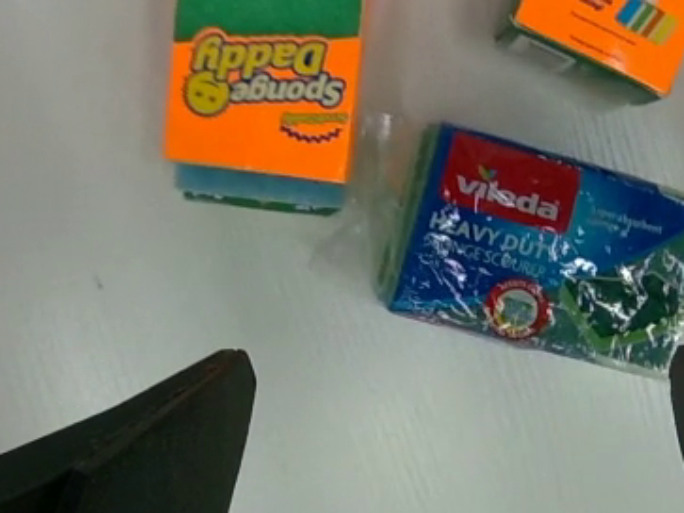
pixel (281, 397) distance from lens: 34.4 cm
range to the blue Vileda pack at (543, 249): 27.1 cm
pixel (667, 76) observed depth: 28.2 cm
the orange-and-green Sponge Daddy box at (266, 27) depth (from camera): 28.2 cm
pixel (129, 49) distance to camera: 33.2 cm
